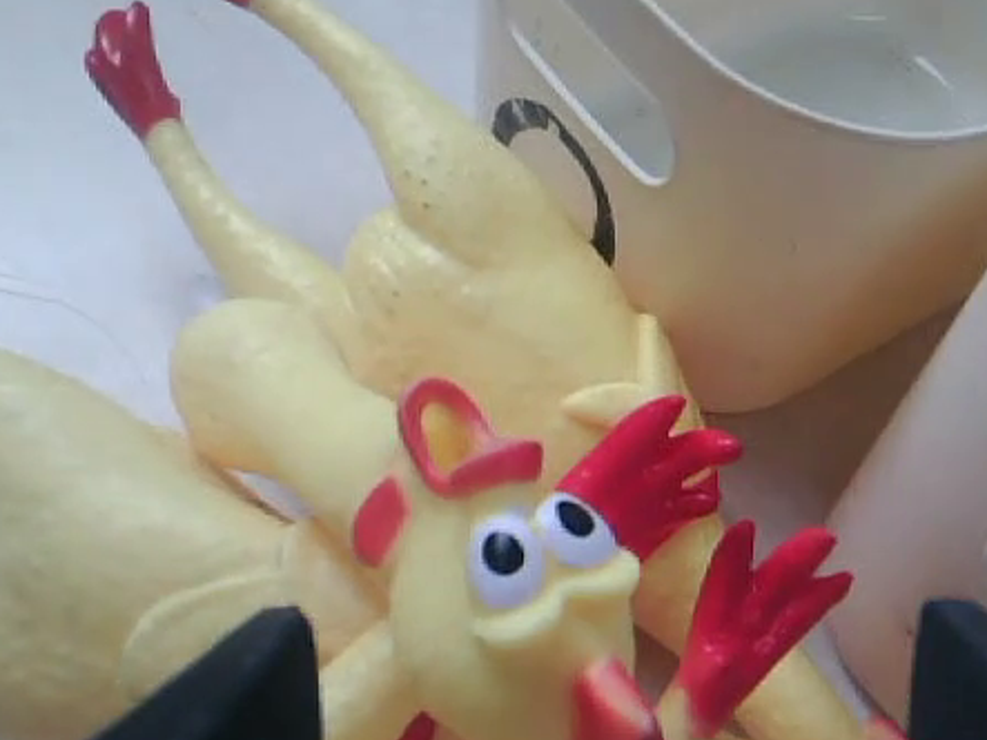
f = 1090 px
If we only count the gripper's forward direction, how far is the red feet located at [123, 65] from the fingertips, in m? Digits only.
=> 0.228
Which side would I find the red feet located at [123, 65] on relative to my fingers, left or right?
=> left
